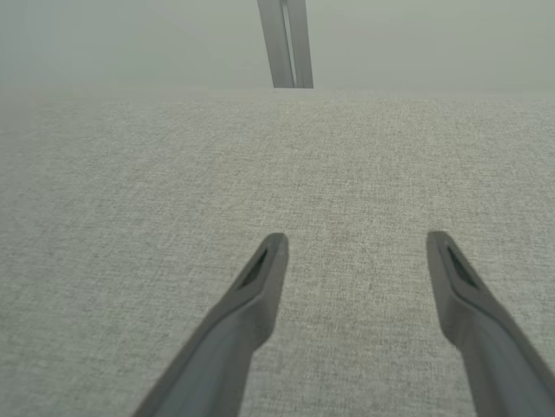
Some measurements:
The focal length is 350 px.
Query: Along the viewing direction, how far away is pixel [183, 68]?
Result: Estimated at 688 millimeters.
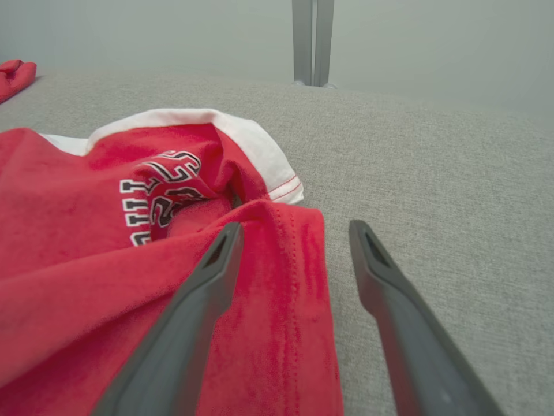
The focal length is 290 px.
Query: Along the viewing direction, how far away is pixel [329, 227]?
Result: Estimated at 170 millimeters.
